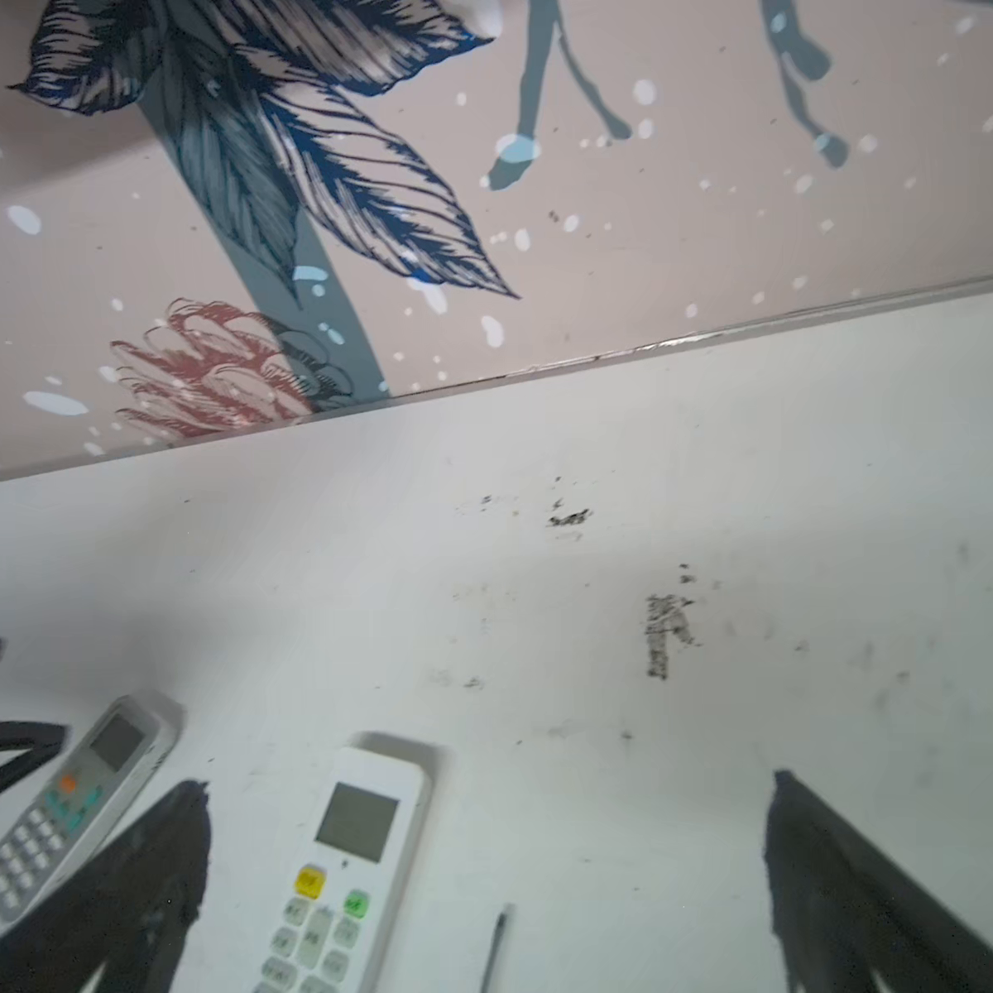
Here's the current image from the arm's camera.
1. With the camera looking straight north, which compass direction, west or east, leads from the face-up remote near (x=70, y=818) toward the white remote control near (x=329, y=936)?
east
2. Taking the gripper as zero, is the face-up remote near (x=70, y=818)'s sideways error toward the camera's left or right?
left
